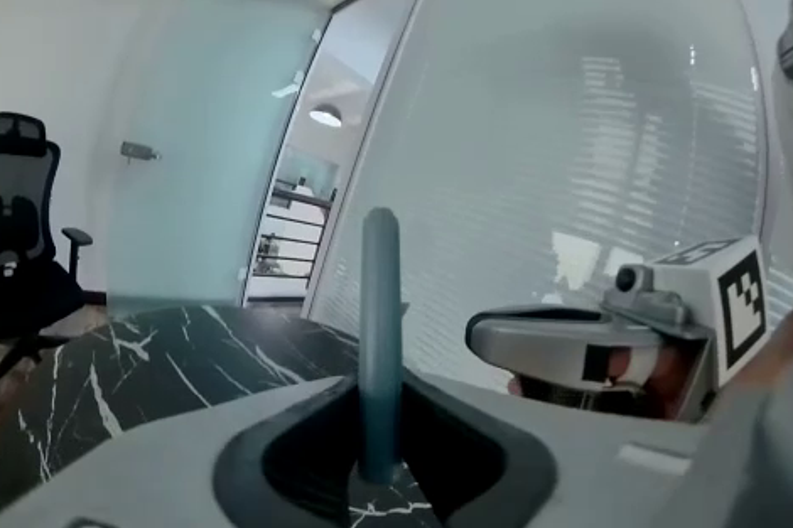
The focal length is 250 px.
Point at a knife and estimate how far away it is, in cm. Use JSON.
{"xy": [377, 319], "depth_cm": 10.1}
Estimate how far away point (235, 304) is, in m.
1.768
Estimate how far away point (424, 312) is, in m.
0.673
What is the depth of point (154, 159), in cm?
111.0
